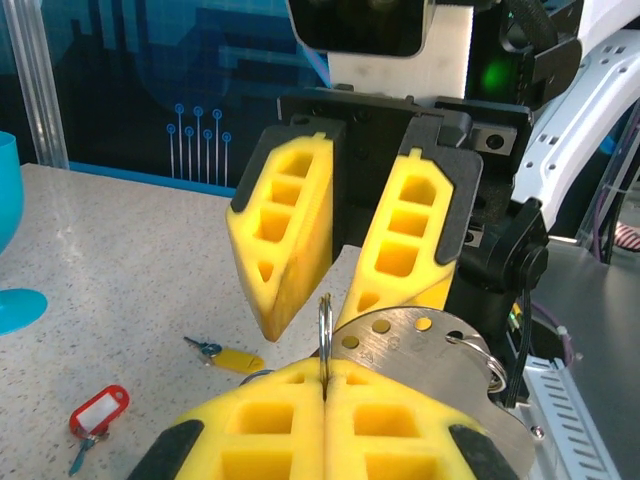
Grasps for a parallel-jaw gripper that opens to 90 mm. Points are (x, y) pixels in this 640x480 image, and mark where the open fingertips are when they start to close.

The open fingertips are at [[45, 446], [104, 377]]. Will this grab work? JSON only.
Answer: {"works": false, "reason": "slips"}

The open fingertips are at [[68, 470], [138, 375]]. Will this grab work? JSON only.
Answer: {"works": true}

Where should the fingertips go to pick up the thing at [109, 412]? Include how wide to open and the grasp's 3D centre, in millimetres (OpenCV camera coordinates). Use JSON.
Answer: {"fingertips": [[63, 463], [128, 376]], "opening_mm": 74, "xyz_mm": [-161, 128, 282]}

